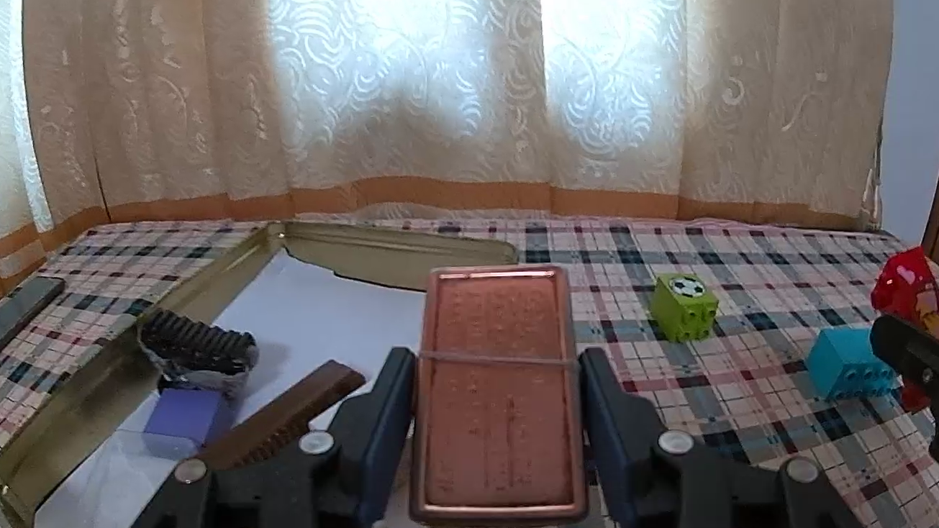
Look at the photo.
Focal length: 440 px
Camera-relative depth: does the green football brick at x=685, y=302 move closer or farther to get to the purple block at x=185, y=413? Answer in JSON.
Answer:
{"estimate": "closer"}
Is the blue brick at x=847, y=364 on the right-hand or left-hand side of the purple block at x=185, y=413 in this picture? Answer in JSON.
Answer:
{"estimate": "right"}
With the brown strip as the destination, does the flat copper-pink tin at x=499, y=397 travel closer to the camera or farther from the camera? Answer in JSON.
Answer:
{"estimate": "farther"}
